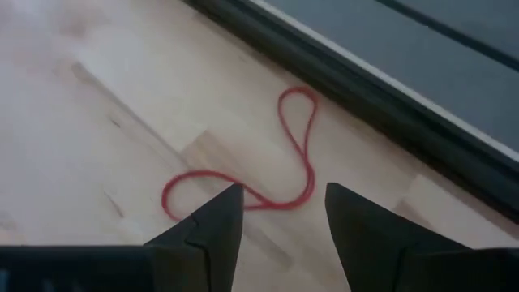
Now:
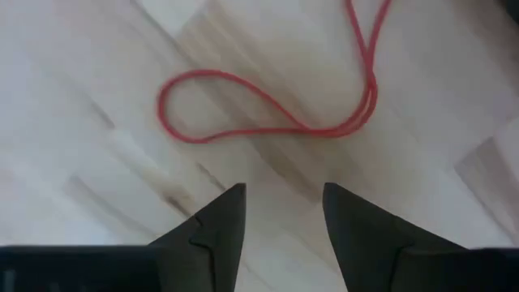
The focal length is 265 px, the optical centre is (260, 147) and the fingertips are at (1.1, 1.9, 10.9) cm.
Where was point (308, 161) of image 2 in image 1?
[276, 230]
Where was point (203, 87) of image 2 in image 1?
[196, 181]
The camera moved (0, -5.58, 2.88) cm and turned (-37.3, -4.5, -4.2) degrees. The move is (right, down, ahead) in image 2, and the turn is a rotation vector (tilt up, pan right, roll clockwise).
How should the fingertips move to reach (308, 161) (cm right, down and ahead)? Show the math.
Same point in image 1: (276, 230)
Lens distortion: small
Without the rotation = (276, 230) rotated by (37.3, 4.5, 4.2) degrees = (299, 53)
Disparity in y = 53 - 161 = -108 px
Pixels from centre = 53 - 147 = -94 px
Depth = (focal length * move down - pixels from centre * move ahead) / disparity = (265 * (-5.58) - (-94) * 2.88) / (-108) = (-1478.7 - (-270.72)) / (-108) = -1207.98 / (-108) = 11.2 cm
Right of the camera = (x - centre x) * depth / focal length = (308 - 260) * 11.2 / 265 = 2.0 cm
Down from the camera = (y - centre y) * depth / focal length = (161 - 147) * 11.2 / 265 = 0.6 cm
From the fingertips = (right, down, depth) - fingertips = (2.0, 0.6, 11.2) - (1.1, 1.9, 10.9) = (0.9, -1.3, 0.3) cm
Between the fingers? maybe
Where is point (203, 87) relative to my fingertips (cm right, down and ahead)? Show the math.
Same point in image 1: (196, 181)
Lens distortion: small
Without the rotation = (196, 181) rotated by (37.3, 4.5, 4.2) degrees = (215, -10)
Disparity in y = -10 - 87 = -97 px
Pixels from centre = -10 - 147 = -157 px
Depth = (focal length * move down - pixels from centre * move ahead) / disparity = (265 * (-5.58) - (-157) * 2.88) / (-97) = (-1478.7 - (-452.16)) / (-97) = -1026.54 / (-97) = 10.6 cm
Right of the camera = (x - centre x) * depth / focal length = (203 - 260) * 10.6 / 265 = -2.3 cm
Down from the camera = (y - centre y) * depth / focal length = (87 - 147) * 10.6 / 265 = -2.4 cm
From the fingertips = (right, down, depth) - fingertips = (-2.3, -2.4, 10.6) - (1.1, 1.9, 10.9) = (-3.4, -4.3, -0.3) cm
Between the fingers? no
